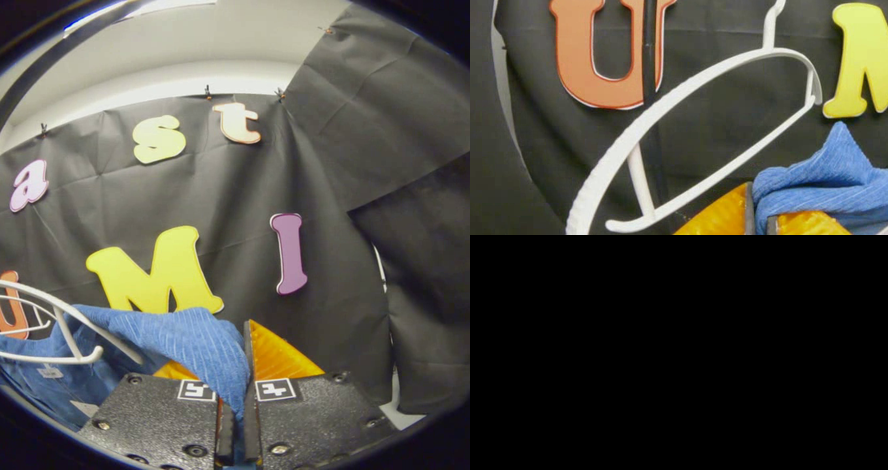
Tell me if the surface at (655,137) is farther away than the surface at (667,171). No.
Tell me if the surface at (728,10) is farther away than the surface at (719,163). No.
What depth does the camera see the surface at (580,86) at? Looks like 55.8cm.
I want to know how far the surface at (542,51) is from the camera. 54.1cm, roughly.
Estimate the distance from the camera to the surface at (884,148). Roughly 50.1cm.
